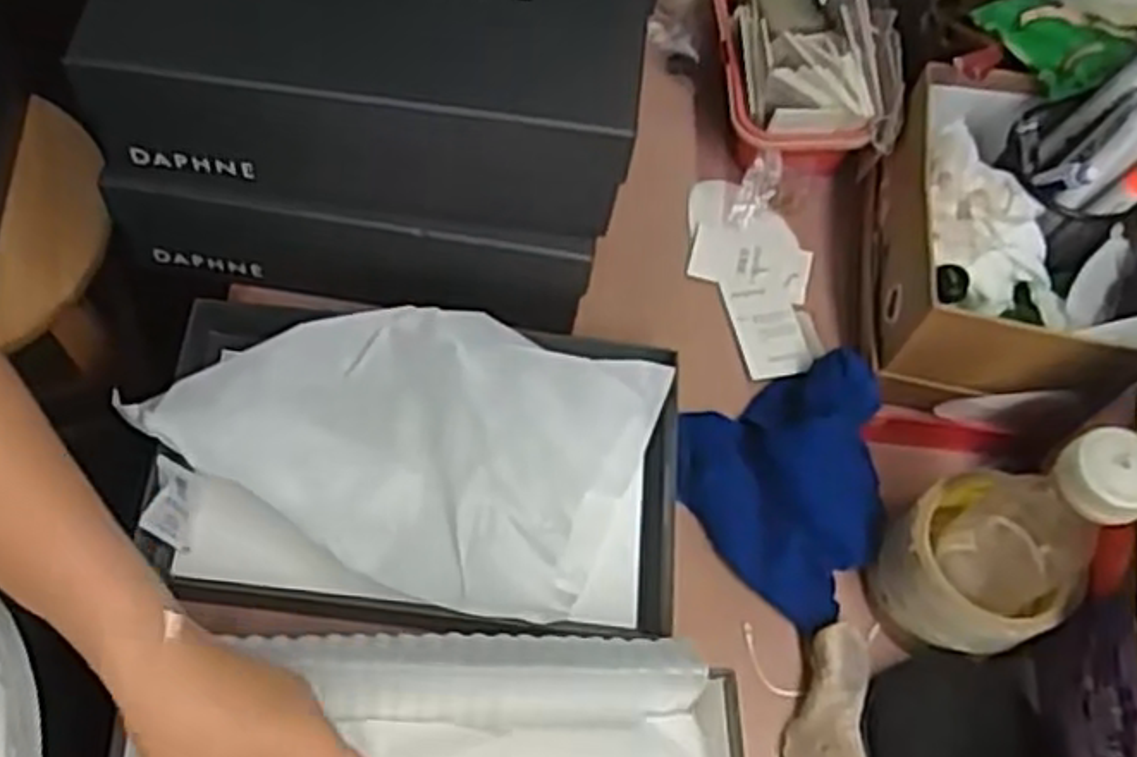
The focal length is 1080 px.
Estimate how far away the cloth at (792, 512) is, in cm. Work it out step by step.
Endpoints: (813, 362), (813, 636)
Real size: about 16.4 cm
Apparent size = 636 - 362 = 274 px
Depth = focal length * real size / apparent size = 1080 * 16.4 / 274 = 64.6 cm
